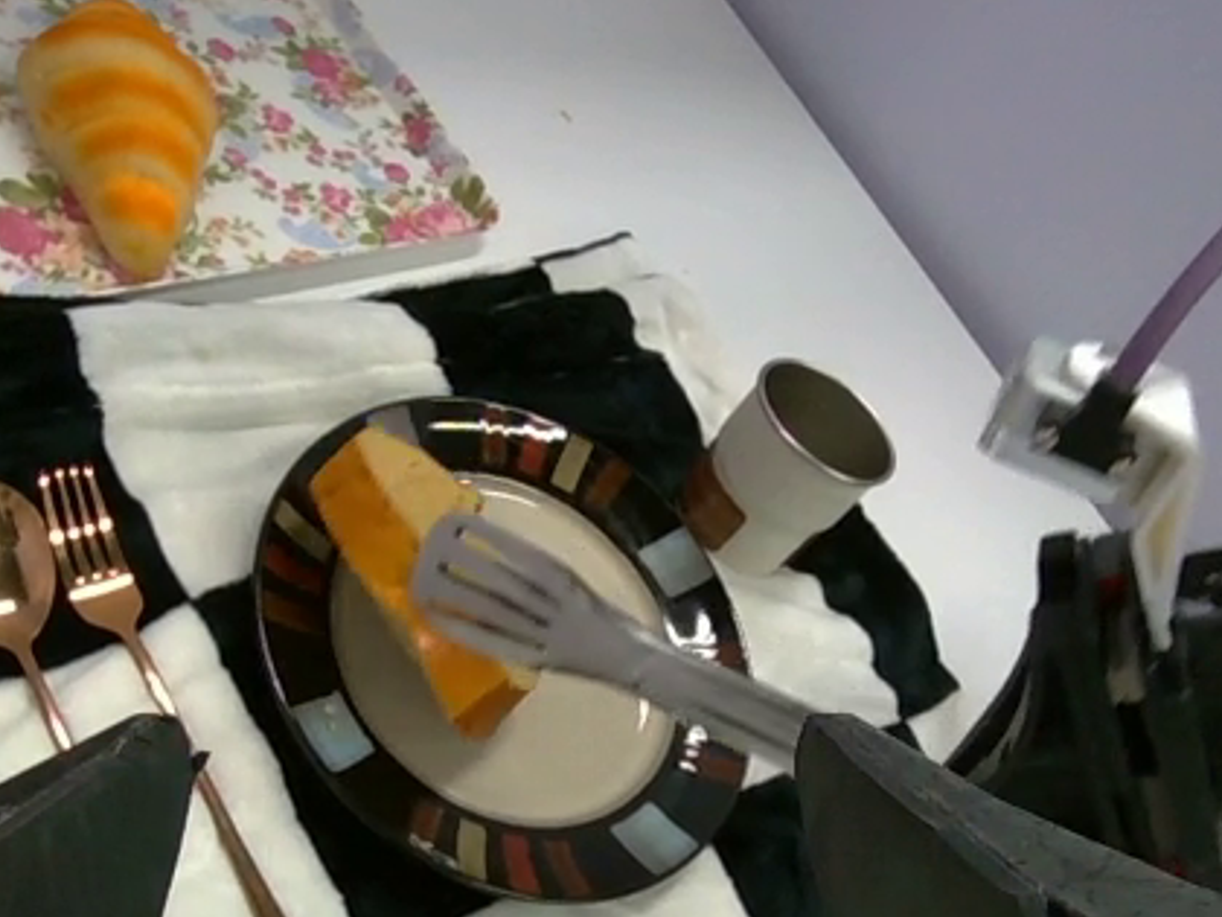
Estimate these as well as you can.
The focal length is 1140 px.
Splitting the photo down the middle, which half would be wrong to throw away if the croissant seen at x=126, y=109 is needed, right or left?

left

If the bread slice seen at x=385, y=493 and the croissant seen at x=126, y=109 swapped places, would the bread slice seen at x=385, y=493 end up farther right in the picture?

no

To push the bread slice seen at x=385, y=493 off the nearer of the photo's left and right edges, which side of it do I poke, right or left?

right

